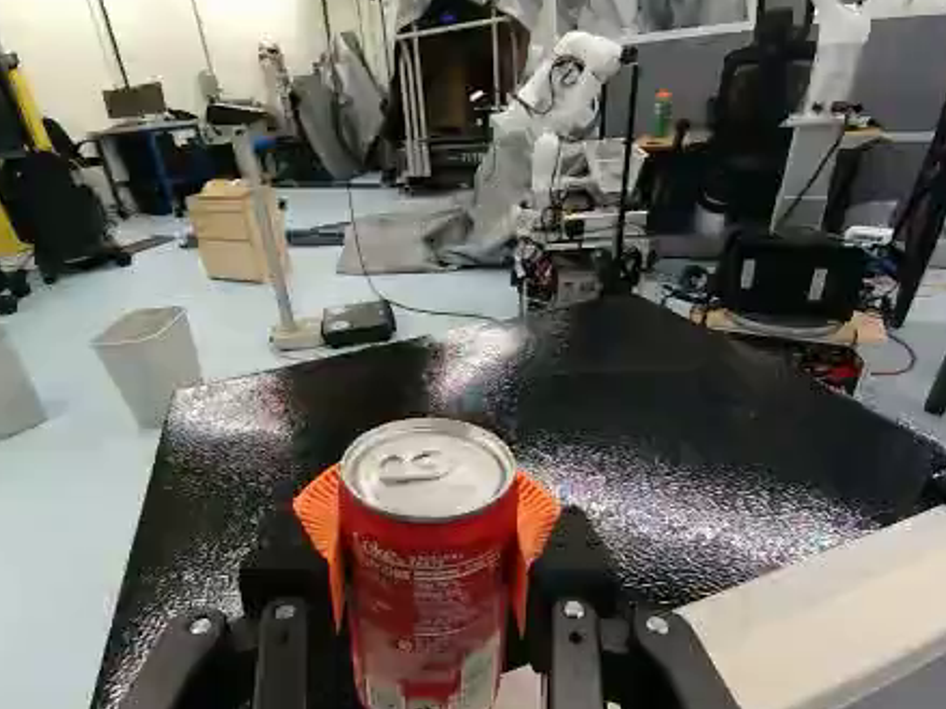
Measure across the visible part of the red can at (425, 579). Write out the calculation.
True size ≈ 4.7 cm
Edges: (352, 579), (505, 579)
Apparent size = 505 - 352 = 153 px
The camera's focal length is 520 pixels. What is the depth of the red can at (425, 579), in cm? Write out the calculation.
Depth = focal length × true size / apparent size = 520 × 4.7 / 153 = 16.0 cm
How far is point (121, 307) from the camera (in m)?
3.339
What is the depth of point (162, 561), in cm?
28.9
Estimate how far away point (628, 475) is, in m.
0.306
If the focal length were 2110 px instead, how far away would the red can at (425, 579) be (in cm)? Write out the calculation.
Depth = focal length × true size / apparent size = 2110 × 4.7 / 153 = 64.8 cm
